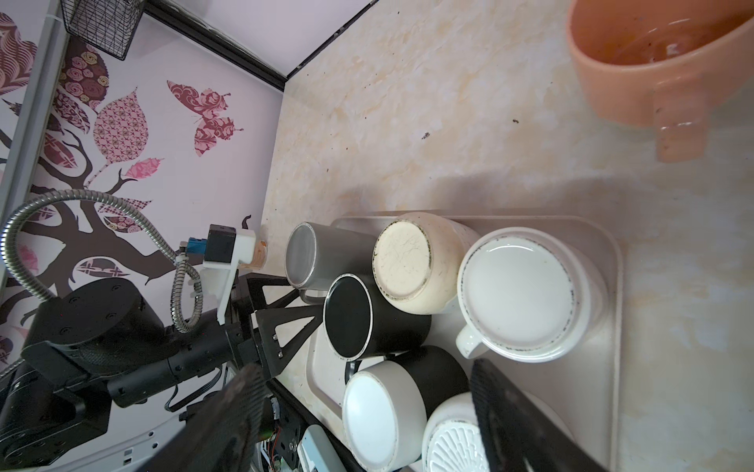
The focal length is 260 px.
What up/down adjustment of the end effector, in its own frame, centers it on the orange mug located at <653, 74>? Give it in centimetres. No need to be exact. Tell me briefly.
The gripper should go 9 centimetres up.
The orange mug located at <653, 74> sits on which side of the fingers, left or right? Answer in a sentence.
Relative to my fingers, the orange mug located at <653, 74> is on my right.
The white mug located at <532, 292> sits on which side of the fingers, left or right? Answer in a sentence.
Relative to my fingers, the white mug located at <532, 292> is on my right.
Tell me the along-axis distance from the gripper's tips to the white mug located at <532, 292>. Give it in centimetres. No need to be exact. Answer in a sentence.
Along where the gripper points, the separation between its tips and the white mug located at <532, 292> is 7 centimetres.
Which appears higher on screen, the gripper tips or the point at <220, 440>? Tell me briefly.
In the shot, the gripper tips appear higher than the point at <220, 440>.
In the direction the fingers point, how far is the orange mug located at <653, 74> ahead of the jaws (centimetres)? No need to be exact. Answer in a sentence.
Along where the gripper points, the separation between its tips and the orange mug located at <653, 74> is 10 centimetres.
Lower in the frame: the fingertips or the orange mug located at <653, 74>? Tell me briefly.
The fingertips are lower in the frame.
